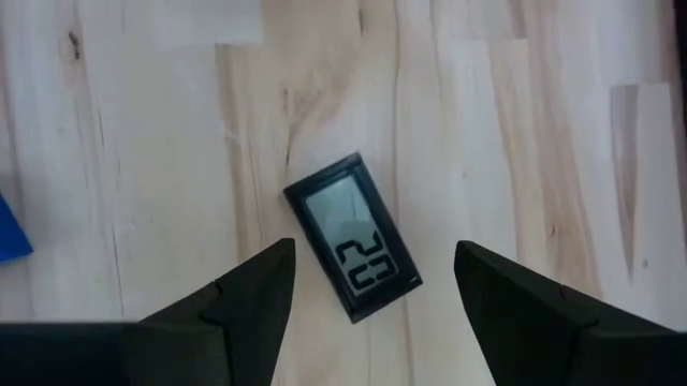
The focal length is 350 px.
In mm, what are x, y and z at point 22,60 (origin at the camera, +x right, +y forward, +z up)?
(-126, 136, 53)

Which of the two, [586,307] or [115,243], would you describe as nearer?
[586,307]

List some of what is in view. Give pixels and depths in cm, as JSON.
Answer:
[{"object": "grey number display", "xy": [351, 238], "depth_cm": 14.6}]

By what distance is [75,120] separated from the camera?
13.9 cm

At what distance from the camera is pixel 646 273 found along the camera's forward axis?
7.72 inches

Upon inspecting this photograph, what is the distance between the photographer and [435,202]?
0.560ft

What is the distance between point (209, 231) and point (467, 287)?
10.6 cm

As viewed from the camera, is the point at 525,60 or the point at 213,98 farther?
the point at 525,60

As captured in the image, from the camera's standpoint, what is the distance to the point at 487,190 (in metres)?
0.18

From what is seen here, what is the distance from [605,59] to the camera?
19.4 cm

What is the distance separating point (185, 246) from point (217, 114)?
58mm

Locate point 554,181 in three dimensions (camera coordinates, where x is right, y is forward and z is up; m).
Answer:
(0.112, 0.185, 0.007)

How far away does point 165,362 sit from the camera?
42 mm

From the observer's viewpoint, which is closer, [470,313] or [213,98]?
[470,313]

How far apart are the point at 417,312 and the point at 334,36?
0.14m

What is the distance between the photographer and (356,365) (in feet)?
0.53

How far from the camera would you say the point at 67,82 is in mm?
139

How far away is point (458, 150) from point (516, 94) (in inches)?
1.79
